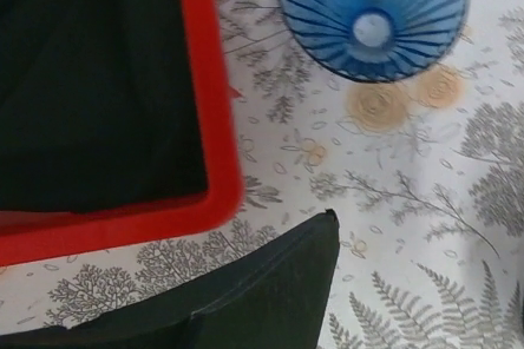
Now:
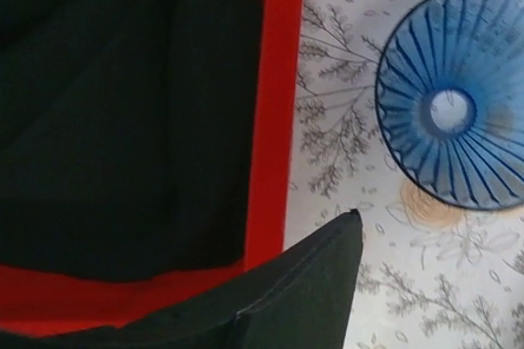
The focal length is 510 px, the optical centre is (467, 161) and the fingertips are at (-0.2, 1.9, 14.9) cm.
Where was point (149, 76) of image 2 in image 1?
[106, 39]
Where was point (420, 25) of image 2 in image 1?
out of view
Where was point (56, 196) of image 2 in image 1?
[51, 145]
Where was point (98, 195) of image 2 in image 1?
[86, 140]
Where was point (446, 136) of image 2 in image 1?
[378, 52]
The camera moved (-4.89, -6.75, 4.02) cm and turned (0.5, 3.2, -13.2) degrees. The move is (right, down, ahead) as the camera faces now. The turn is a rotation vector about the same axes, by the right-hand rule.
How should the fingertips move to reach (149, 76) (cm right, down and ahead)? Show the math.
Same point in image 1: (106, 39)
Lens distortion: small
Corrected for the turn = (106, 39) rotated by (-0.5, -3.2, 13.2) degrees = (102, -47)
Parallax in y = -47 - 76 = -123 px
Pixels from centre = -47 - 161 = -208 px
Depth = (focal length × move down - pixels from centre × move ahead) / parallax = (510 × (-6.75) - (-208) × 4.02) / (-123) = (-3442.5 - (-836.16)) / (-123) = -2606.34 / (-123) = 21.2 cm
Right of the camera ≈ -13.4 cm
Down from the camera ≈ -3.6 cm
From the fingertips = (right, down, depth) - fingertips = (-13.4, -3.6, 21.2) - (-0.2, 1.9, 14.9) = (-13.2, -5.5, 6.3) cm
Between the fingers? no
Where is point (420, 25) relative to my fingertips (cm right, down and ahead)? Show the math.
Same point in image 1: out of view, so can't triangulate
Depth ≈ 21.3 cm
Right of the camera = (x - centre x) × depth / focal length = (420 - 467) × 21.3 / 510 = -2.0 cm
Down from the camera = (y - centre y) × depth / focal length = (25 - 161) × 21.3 / 510 = -5.7 cm
From the fingertips = (right, down, depth) - fingertips = (-2.0, -5.7, 21.3) - (-0.2, 1.9, 14.9) = (-1.8, -7.6, 6.4) cm
Between the fingers? no
